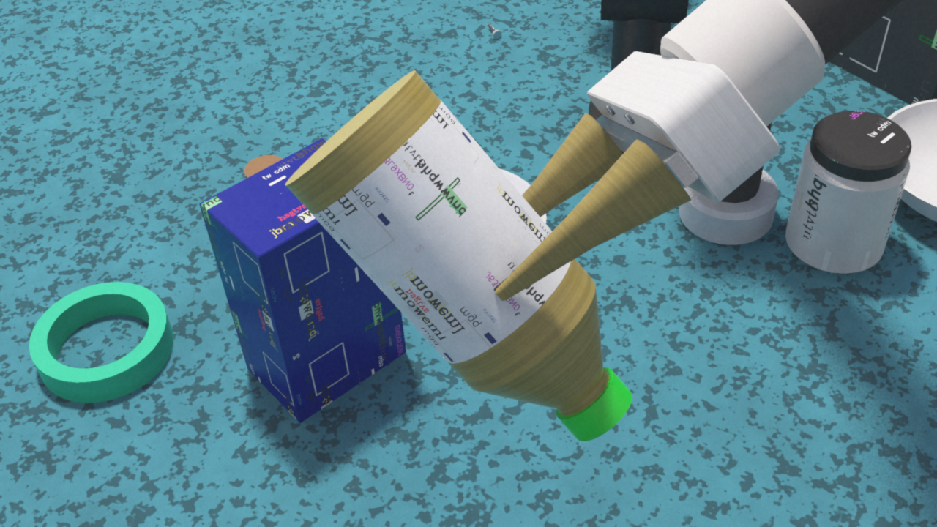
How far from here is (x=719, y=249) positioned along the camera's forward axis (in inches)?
34.27

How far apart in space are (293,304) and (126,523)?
18.7 cm

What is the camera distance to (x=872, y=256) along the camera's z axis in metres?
0.831

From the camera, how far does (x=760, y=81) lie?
0.391 metres

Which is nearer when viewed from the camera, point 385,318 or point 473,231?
point 473,231

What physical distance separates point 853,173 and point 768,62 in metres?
0.419

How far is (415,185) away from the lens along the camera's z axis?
0.383 metres

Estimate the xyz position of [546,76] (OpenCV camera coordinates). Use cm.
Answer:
(7.7, -18.6, 105.6)

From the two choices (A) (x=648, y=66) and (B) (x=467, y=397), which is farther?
(B) (x=467, y=397)

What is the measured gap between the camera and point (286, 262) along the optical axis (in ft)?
2.178

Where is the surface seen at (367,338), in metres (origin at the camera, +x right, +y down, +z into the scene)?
(-0.072, 0.054, 0.763)

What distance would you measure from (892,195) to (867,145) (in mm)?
42

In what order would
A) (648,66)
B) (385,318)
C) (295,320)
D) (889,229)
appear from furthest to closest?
(889,229), (385,318), (295,320), (648,66)

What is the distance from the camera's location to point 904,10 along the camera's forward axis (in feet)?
3.133

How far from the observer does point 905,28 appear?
0.963 m

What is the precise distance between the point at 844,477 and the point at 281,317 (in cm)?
38.8

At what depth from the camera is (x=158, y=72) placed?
1.090 meters

